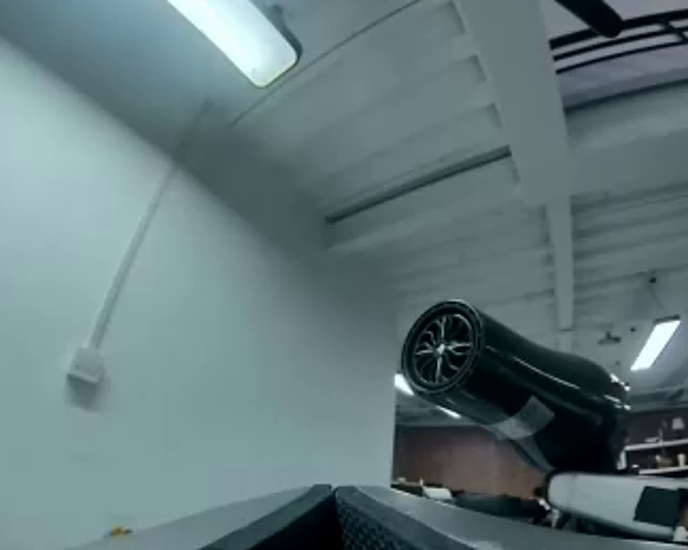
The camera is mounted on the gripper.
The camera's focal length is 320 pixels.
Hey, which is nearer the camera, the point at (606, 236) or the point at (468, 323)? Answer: The point at (468, 323)
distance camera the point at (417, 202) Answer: 1.7 metres
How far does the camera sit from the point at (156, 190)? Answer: 1.1 metres
